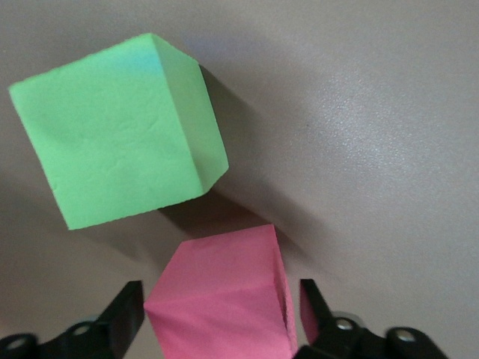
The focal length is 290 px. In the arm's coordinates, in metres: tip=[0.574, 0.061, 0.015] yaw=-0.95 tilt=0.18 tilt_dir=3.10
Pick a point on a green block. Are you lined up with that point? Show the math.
Green block: at (113, 127)
Going straight down, the gripper lands at: (222, 286)
Gap right in the picture: about -0.030 m
Gap up in the picture: about 0.093 m
Picture right, in the arm's axes = (cos(yaw), sin(yaw)) = (cos(-0.95), sin(-0.95)) = (0.582, -0.813)
Picture up, in the arm's axes = (-sin(yaw), cos(yaw)) = (0.813, 0.582)
Move = gap right * picture right + gap up * picture up = -0.030 * (0.582, -0.813) + 0.093 * (0.813, 0.582) = (0.058, 0.079) m
New position = tip + move = (0.574, 0.061) + (0.058, 0.079) = (0.632, 0.140) m
Distance to move = sqrt(0.058^2 + 0.079^2) = 0.098 m
Lined up (within 0.02 m)? 0.098 >= 0.02, so no
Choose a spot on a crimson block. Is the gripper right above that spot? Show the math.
Crimson block: at (225, 295)
Going straight down, the gripper lands at: (222, 286)
Gap right in the picture: about 0.009 m
Gap up in the picture: about 0.027 m, ignoring height (the point only appears below the landing spot because of the viewpoint)
Picture right, in the arm's axes = (cos(yaw), sin(yaw)) = (cos(-0.95), sin(-0.95)) = (0.582, -0.813)
Picture up, in the arm's axes = (-sin(yaw), cos(yaw)) = (0.813, 0.582)
Move = gap right * picture right + gap up * picture up = 0.009 * (0.582, -0.813) + 0.027 * (0.813, 0.582) = (0.027, 0.008) m
New position = tip + move = (0.574, 0.061) + (0.027, 0.008) = (0.601, 0.069) m
Distance to move = sqrt(0.027^2 + 0.008^2) = 0.028 m
Lined up (within 0.02 m)? 0.028 >= 0.02, so no
